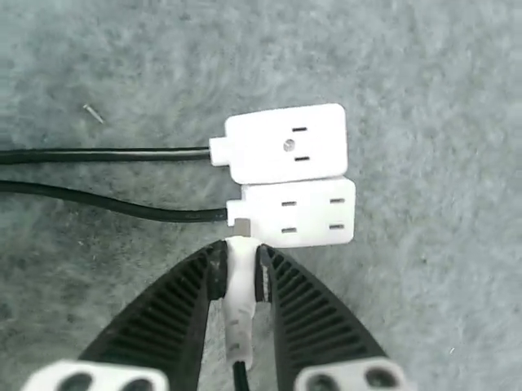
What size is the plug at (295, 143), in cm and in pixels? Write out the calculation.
Real span ≈ 5.7 cm
Opposite edges: (210, 152), (346, 138)
Apparent span = √((346 - 210)² + (152 - 138)²) = 137 px
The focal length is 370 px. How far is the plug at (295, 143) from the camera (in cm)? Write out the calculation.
Distance = focal length · real span / apparent span = 370 · 5.7 / 137 = 15.4 cm
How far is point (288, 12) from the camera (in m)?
0.159
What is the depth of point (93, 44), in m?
0.144
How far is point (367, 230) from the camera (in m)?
0.192
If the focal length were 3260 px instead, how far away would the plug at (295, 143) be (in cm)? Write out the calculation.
Distance = focal length · real span / apparent span = 3260 · 5.7 / 137 = 135.6 cm
